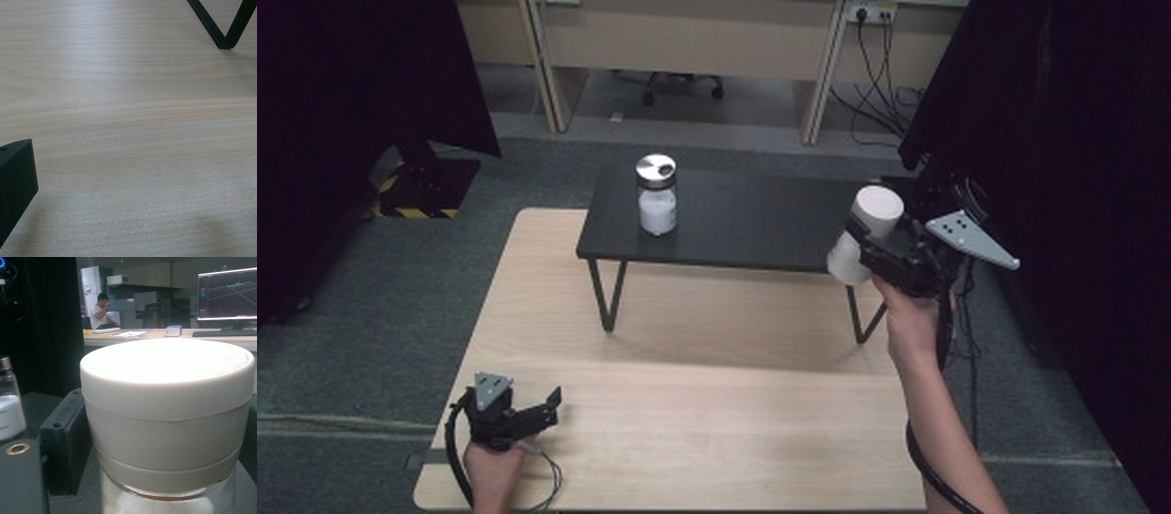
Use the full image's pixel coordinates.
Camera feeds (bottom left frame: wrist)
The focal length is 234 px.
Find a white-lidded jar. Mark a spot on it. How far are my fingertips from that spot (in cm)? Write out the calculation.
Where the fingertips would meet: at (156, 403), depth ≈ 11.2 cm
White-lidded jar: at (168, 418), depth ≈ 6.0 cm
Ahead = object depth - fingertip depth = 6.0 - 11.2 = -5.2 cm
Right of the fingertips ≈ -0.1 cm
Down from the fingertips ≈ 0.0 cm
Distance = √(ahead² + right² + down²) = √((-5.2)² + (-0.1)² + 0.0²) = 5.2 cm
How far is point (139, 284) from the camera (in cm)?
456.9
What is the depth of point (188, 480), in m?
0.068
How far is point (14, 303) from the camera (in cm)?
133.5
